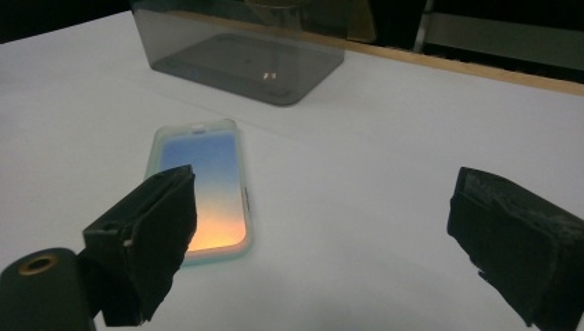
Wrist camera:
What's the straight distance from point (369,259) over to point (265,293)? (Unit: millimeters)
66 mm
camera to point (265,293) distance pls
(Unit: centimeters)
16.7 cm
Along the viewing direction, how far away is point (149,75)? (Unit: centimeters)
38.3 cm
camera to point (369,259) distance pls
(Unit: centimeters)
18.3 cm
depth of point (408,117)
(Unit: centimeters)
30.4 cm
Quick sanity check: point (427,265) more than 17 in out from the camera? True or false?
false
